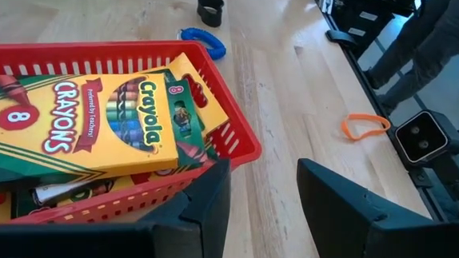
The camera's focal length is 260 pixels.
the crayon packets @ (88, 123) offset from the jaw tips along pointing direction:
37 millimeters
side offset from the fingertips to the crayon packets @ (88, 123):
95 millimeters to the left
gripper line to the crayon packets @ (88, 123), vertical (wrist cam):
6 millimeters up
